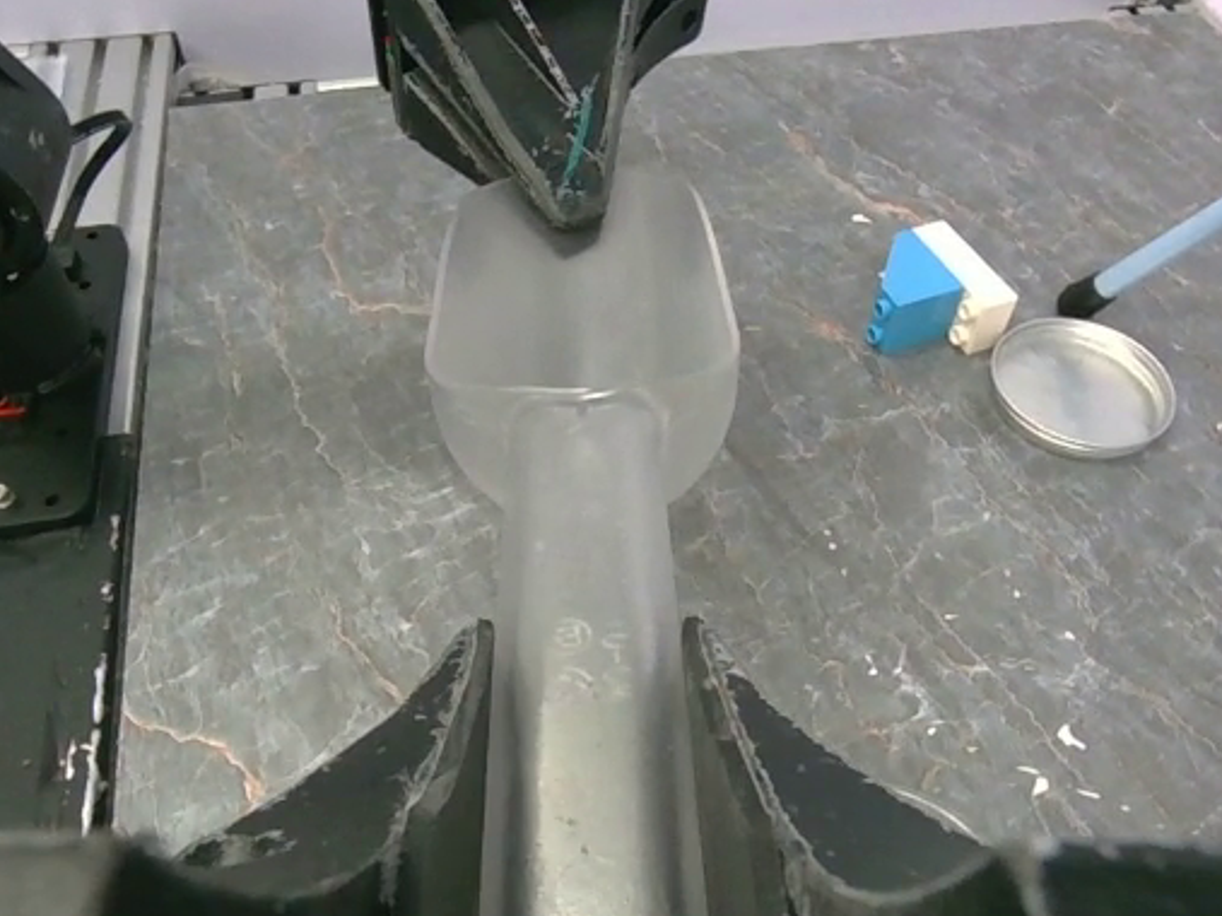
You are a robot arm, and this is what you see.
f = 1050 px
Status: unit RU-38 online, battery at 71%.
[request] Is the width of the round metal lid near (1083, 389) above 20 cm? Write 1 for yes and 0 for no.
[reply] 0
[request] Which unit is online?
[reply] RU-38
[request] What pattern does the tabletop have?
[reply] Grey marble-like veining
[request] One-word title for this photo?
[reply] Scoop
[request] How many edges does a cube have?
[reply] Twelve edges
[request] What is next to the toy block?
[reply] A round, shallow metal lid is next to the toy block.
